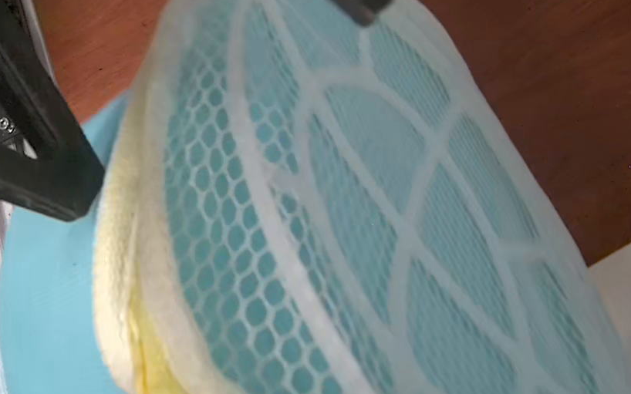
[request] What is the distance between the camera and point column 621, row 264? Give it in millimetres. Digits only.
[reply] 257
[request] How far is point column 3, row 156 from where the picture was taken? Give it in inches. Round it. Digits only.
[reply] 4
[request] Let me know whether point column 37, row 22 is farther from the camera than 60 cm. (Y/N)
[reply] N
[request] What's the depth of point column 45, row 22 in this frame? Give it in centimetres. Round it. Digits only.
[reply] 38
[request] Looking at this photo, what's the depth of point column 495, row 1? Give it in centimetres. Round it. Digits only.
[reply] 36
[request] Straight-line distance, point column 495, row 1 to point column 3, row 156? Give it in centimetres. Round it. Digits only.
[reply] 33
